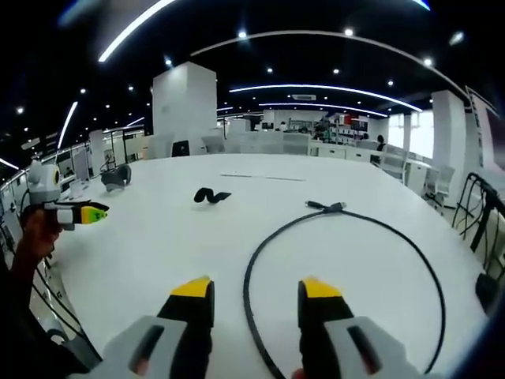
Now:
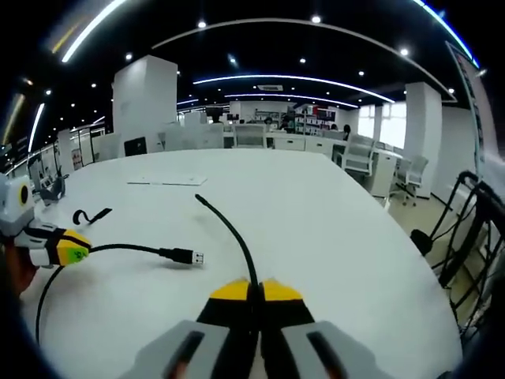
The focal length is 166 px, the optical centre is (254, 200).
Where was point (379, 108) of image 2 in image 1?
[408, 117]
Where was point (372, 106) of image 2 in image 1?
[401, 116]
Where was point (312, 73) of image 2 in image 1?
[344, 82]
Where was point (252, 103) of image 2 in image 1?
[285, 112]
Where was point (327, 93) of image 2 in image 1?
[358, 103]
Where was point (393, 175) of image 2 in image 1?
[423, 185]
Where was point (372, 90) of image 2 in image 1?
[400, 99]
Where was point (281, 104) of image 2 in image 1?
[313, 113]
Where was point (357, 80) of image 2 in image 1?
[387, 90]
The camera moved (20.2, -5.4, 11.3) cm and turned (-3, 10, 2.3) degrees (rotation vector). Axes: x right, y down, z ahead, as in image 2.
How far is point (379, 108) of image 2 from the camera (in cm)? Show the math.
In image 1: (408, 117)
Lens distortion: too large to triangulate
Depth ≈ 393.5 cm
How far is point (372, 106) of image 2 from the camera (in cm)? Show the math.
In image 1: (401, 116)
Lens distortion: too large to triangulate
Depth ≈ 423.8 cm
